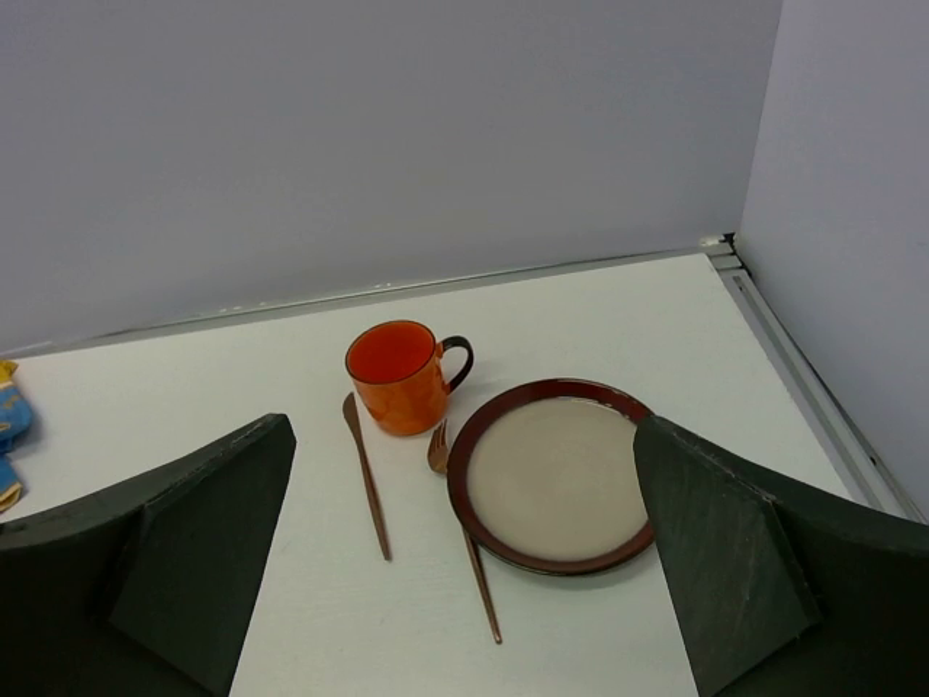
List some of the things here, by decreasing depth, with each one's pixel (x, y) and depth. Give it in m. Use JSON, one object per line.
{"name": "orange mug", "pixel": [394, 368], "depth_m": 0.592}
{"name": "wooden fork", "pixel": [437, 452], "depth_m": 0.546}
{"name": "white plate brown rim", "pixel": [543, 475], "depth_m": 0.517}

